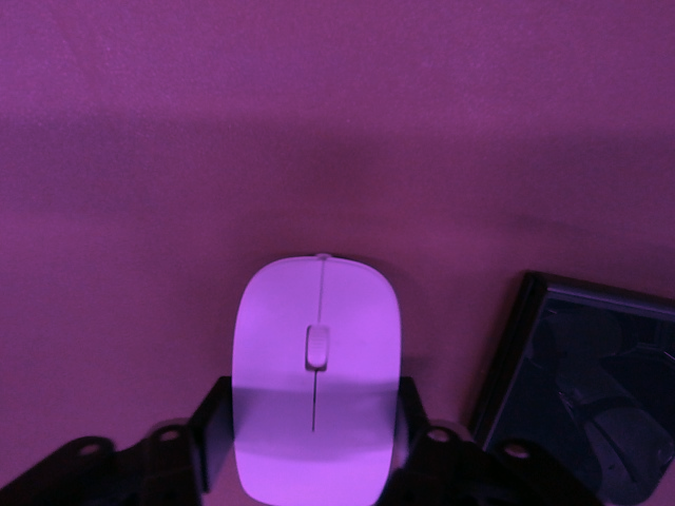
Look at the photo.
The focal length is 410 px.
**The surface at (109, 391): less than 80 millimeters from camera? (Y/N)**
N.

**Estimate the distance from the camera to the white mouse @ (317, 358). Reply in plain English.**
Close to 134 millimeters.

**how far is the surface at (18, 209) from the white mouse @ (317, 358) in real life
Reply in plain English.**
Around 115 millimeters.

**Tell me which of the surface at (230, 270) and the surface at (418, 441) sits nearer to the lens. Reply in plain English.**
The surface at (418, 441) is closest.

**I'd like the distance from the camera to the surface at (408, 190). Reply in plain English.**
Somewhere near 134 millimeters.

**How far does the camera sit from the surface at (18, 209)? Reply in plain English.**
Estimated at 139 millimeters.

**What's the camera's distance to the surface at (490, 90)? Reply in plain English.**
The surface at (490, 90) sits about 124 millimeters away.

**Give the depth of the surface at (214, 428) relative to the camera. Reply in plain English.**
It's 128 millimeters away.

